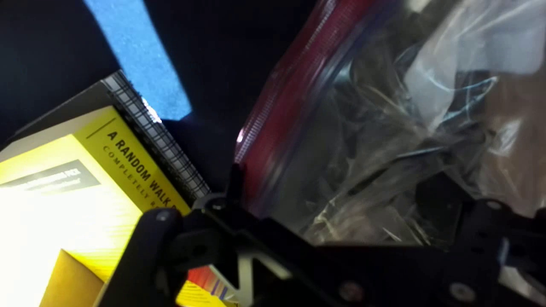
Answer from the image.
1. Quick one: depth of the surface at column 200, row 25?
18.9 cm
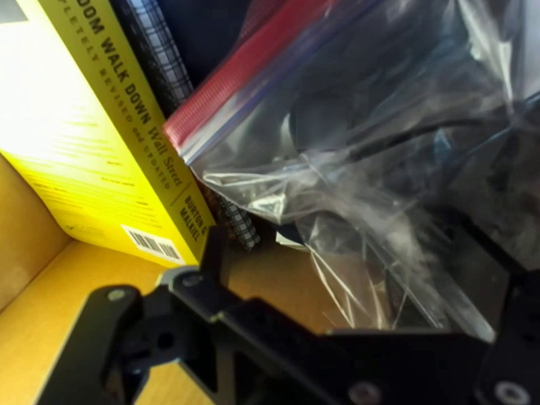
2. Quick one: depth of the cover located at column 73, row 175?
27.5 cm
